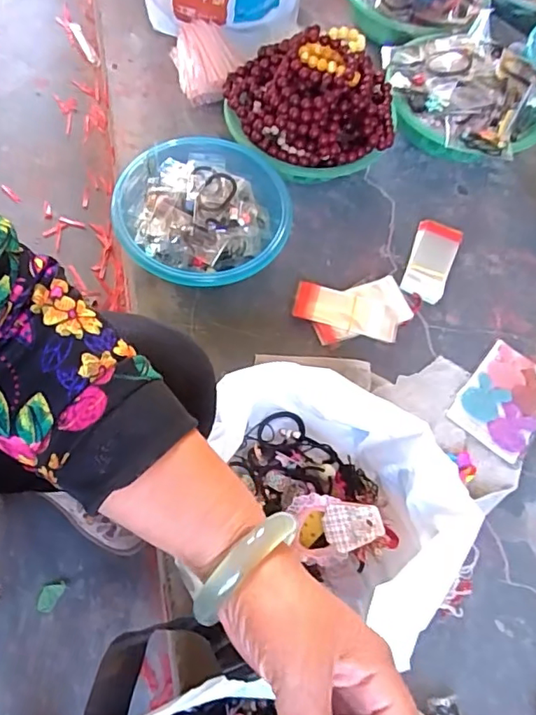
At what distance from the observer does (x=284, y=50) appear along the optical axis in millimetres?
733

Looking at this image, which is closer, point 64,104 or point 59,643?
point 59,643

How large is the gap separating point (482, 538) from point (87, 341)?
531mm

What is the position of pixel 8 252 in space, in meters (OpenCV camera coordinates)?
(-0.145, -0.059, 0.277)

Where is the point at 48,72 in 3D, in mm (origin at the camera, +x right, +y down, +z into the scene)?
(-483, -629, 1102)

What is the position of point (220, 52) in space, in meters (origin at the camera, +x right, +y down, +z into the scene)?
(-0.076, -0.468, 0.813)

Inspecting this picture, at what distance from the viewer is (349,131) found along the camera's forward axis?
0.752 metres

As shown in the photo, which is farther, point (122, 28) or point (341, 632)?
point (122, 28)

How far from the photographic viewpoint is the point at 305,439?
2.040 feet

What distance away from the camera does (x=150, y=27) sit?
0.917 metres

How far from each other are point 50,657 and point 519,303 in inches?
30.52

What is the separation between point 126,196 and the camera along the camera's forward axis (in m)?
0.680

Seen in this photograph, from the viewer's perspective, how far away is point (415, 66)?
82.3 cm

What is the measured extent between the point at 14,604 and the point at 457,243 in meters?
0.781

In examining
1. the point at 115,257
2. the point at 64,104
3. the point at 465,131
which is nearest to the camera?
the point at 465,131

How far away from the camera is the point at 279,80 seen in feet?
2.381

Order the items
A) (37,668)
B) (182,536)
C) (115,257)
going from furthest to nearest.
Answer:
1. (115,257)
2. (37,668)
3. (182,536)

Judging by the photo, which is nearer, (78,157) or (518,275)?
(518,275)

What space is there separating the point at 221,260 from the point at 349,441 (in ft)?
0.848

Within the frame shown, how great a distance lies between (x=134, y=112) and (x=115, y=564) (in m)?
0.691

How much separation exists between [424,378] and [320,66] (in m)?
0.419

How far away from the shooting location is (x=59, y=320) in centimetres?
29.6

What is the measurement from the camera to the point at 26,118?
105.2 cm
